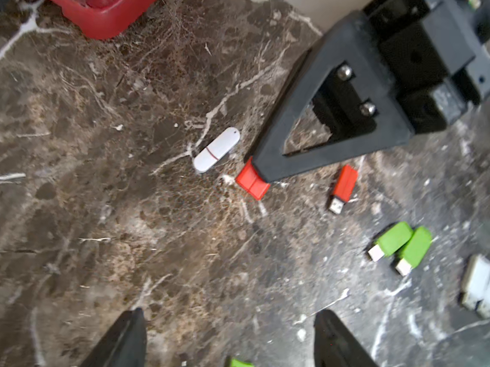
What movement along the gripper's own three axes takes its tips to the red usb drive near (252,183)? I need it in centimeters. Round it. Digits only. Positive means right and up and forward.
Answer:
[1, 1, 7]
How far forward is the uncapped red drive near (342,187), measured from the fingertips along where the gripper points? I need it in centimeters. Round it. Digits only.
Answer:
20
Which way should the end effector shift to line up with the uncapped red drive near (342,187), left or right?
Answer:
right
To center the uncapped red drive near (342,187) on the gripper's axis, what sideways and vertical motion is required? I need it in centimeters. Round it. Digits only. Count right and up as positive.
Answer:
[12, -7]
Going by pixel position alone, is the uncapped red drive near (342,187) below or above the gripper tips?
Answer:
above
